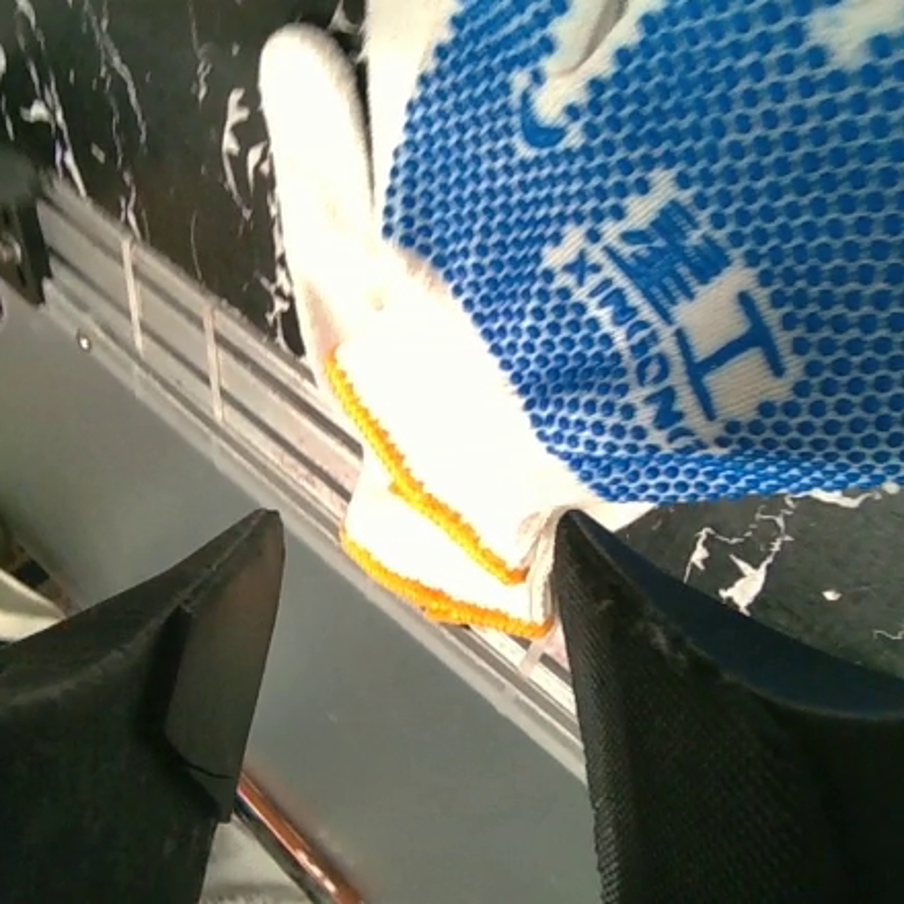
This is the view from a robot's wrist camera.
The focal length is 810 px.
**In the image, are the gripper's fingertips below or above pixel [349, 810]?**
above

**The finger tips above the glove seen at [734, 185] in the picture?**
no

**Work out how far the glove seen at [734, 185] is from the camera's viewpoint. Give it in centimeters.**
about 13.2 cm

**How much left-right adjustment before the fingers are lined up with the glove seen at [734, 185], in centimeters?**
5.2 cm to the right

